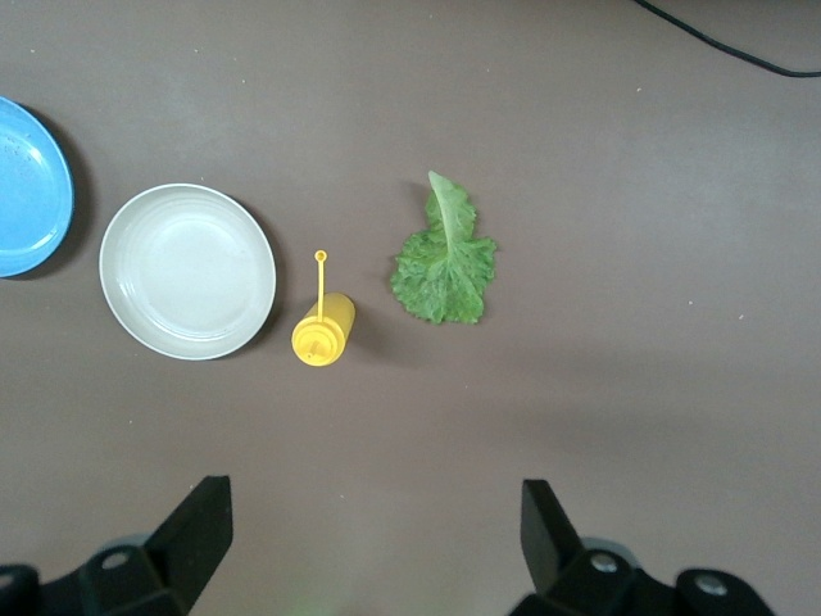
Left or right: which lateral move takes the gripper away from the leaf? left
The yellow squeeze bottle stays where it is. Does the leaf need to be moved left or right to reach it? left
Should the gripper go up or down in the frame to approach the leaf? up
